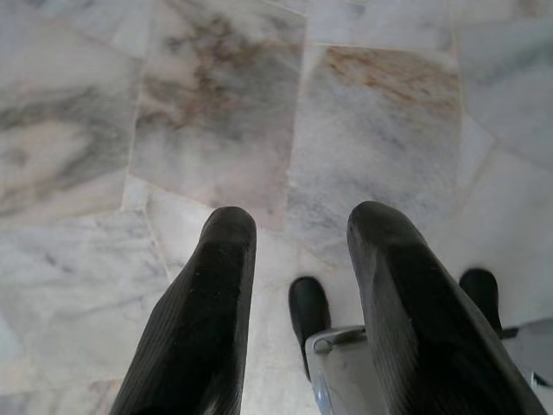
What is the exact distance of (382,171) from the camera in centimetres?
65.6

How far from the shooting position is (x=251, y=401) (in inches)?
25.35

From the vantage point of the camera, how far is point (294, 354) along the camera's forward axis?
64.7cm

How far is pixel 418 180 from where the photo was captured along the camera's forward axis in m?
0.654

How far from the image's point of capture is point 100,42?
695mm

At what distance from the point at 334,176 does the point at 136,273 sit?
421 millimetres

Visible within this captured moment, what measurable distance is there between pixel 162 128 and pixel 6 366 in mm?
552

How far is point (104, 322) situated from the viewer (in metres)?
0.668

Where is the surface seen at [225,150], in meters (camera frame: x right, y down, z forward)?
(-0.106, -0.113, 0.668)

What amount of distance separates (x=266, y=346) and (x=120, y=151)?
0.468m

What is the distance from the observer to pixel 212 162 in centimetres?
66.8

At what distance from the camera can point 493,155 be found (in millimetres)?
653

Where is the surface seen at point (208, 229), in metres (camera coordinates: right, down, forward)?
(-0.021, 0.006, 0.104)

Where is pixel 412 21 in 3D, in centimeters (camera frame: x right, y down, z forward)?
(25.7, -36.7, 67.2)

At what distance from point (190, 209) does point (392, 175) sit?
1.276ft

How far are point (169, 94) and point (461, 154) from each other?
22.54 inches

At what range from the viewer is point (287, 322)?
650 mm

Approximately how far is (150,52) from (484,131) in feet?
2.182
